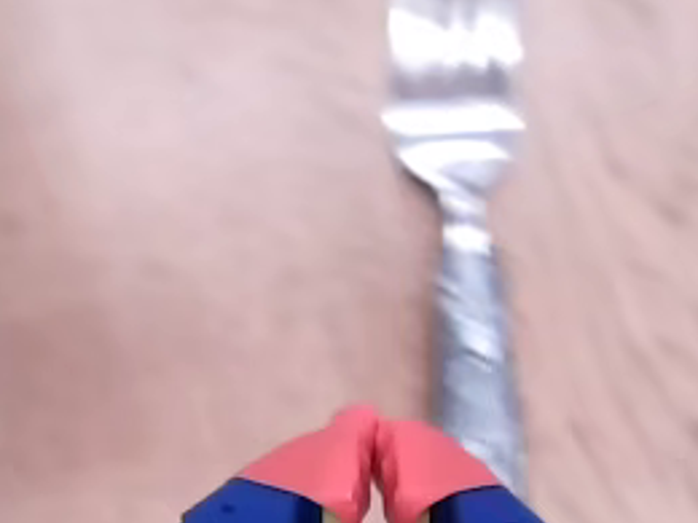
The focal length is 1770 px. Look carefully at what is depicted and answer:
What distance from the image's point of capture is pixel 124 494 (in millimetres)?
315

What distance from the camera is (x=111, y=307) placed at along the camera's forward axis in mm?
323

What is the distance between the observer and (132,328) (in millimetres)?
323

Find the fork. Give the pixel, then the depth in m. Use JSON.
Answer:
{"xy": [460, 143], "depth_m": 0.340}

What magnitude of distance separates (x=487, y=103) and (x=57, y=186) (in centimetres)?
8.4

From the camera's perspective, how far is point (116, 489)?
1.033 ft

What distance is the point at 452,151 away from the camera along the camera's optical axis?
0.339 m

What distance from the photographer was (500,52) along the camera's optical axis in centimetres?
34.6

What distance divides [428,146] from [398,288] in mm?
29

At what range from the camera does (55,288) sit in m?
0.323

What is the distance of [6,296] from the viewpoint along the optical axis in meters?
0.321

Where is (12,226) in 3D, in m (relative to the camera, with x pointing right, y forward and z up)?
(-0.062, 0.325, 0.006)

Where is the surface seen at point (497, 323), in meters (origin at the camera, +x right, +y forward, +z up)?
(0.028, 0.332, -0.012)
